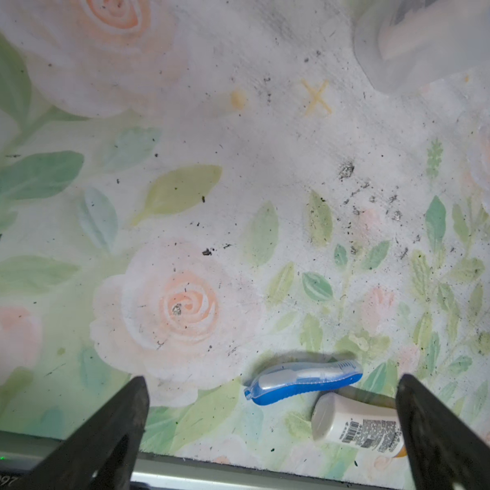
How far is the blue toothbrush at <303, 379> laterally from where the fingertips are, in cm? 2.2 cm right
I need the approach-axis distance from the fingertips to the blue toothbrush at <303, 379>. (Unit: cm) 8.7 cm
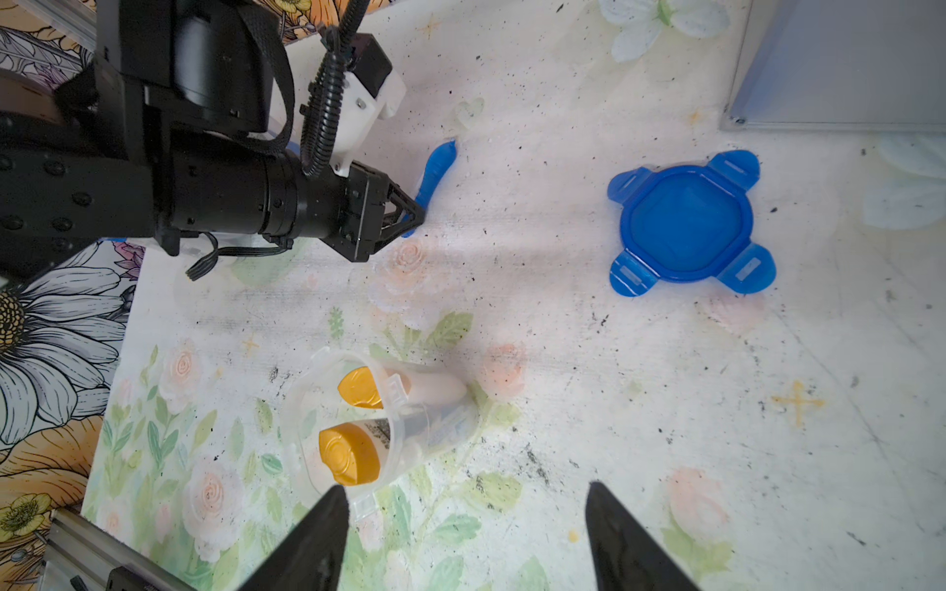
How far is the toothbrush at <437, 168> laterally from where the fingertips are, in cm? 3.2 cm left
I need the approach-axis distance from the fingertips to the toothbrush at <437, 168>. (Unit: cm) 31.8 cm
